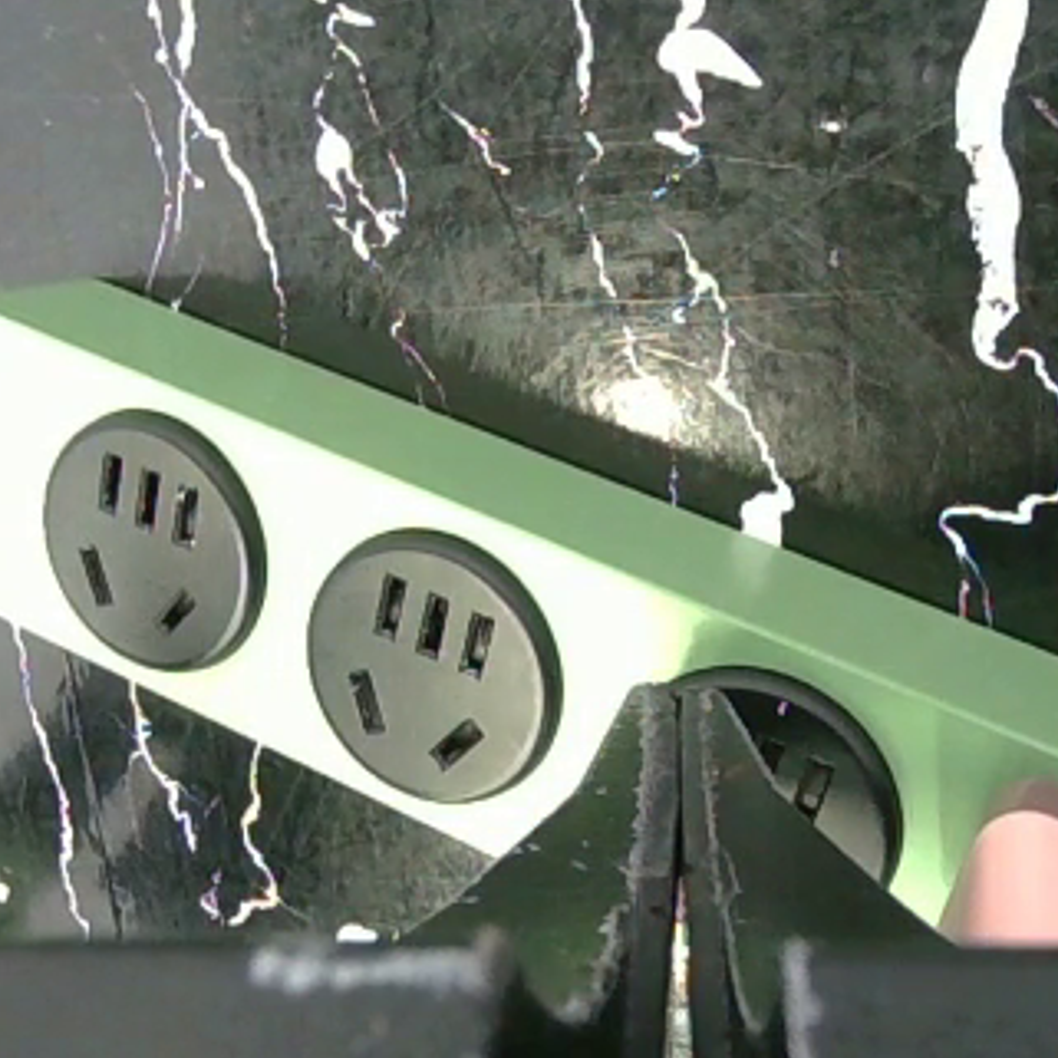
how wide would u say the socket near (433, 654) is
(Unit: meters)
0.036 m.
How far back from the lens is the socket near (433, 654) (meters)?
0.164 m.
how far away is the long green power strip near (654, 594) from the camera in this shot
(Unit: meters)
0.153 m.
